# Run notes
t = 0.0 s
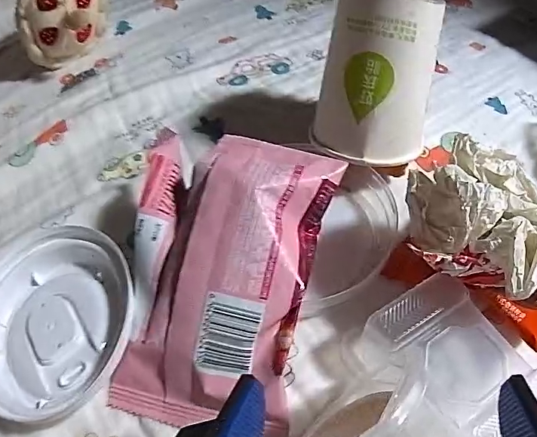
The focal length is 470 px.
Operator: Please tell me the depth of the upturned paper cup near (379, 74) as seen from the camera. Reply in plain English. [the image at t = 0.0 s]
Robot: About 8.1 inches from the camera.
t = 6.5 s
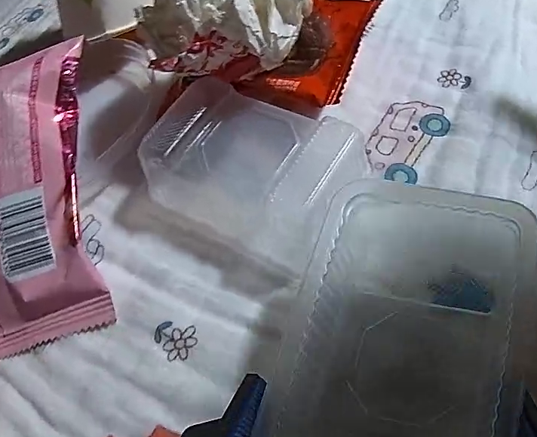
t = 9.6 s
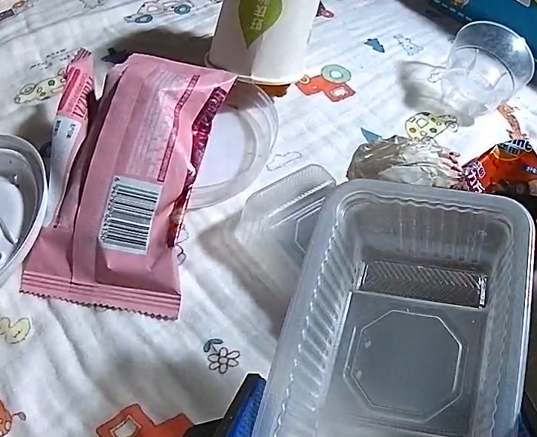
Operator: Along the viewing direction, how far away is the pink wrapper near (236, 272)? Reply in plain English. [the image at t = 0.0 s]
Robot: It's about 6.9 inches away.
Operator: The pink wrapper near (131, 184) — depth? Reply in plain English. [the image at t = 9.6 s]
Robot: Somewhere near 7.8 inches.
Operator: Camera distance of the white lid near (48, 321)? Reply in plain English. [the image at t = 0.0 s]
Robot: Depth: 7.9 inches.
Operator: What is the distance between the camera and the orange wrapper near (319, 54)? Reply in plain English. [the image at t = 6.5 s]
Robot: Depth: 7.2 inches.
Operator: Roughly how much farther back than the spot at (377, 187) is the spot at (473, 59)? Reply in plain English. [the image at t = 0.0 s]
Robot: Just about 3.3 inches.
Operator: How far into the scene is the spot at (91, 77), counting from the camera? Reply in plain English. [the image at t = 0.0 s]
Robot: 13.3 inches from the camera.
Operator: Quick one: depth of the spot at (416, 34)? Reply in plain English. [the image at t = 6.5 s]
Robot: Around 8.6 inches.
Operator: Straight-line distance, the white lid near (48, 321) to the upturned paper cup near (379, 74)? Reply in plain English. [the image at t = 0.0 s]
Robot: 7.6 inches or so.
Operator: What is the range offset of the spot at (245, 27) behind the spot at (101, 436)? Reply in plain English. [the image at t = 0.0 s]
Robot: The spot at (245, 27) is 7.8 inches farther back.
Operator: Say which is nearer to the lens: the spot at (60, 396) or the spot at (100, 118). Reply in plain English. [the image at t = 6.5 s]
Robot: That's the spot at (60, 396).
